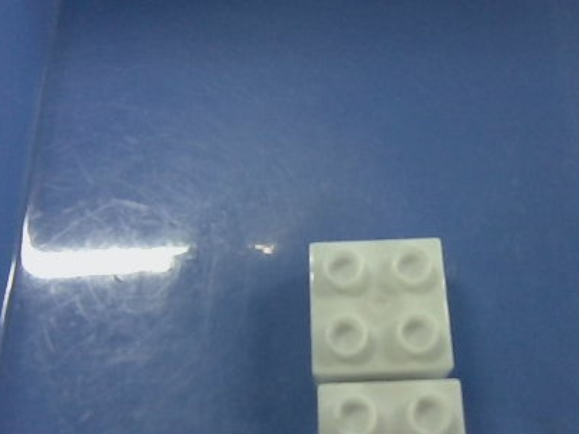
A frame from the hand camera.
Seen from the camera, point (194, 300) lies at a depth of 17.7 centimetres.
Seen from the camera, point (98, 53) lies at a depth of 21.1 centimetres.
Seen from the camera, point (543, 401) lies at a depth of 15.9 centimetres.
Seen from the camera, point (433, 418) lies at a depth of 14.0 centimetres.
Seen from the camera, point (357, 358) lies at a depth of 14.7 centimetres.
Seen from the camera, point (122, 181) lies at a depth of 19.3 centimetres.
